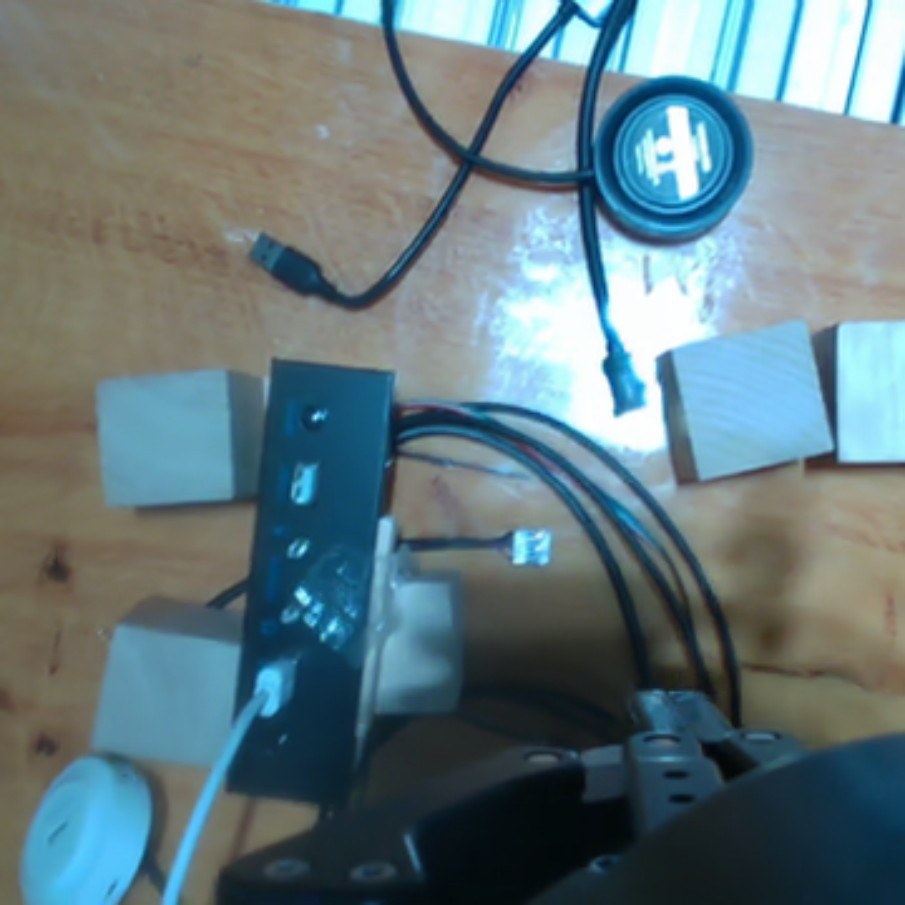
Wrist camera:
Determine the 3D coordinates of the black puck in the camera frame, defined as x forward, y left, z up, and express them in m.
(0.431, -0.075, 0.124)
